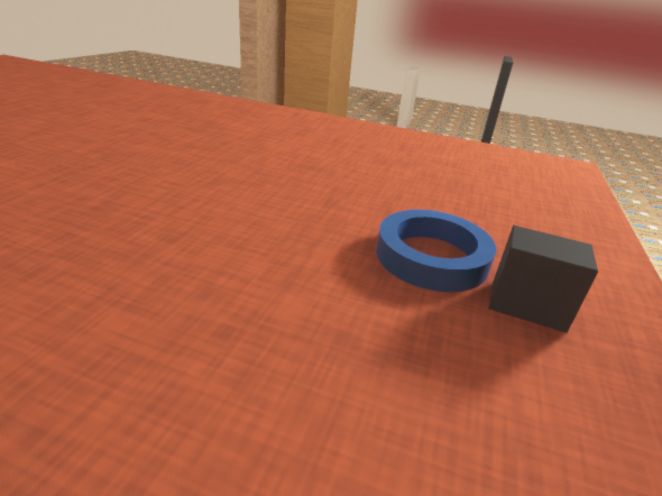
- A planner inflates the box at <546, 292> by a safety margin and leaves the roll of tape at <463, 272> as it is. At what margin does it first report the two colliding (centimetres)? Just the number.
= 0.6
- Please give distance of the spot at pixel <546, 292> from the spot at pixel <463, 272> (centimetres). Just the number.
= 6.4
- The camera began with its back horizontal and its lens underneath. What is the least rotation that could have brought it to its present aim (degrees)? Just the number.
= 58
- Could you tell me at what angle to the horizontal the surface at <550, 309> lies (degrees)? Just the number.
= 90
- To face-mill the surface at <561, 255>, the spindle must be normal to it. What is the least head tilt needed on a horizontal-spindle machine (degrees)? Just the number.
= 89
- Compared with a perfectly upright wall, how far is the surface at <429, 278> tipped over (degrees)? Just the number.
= 0
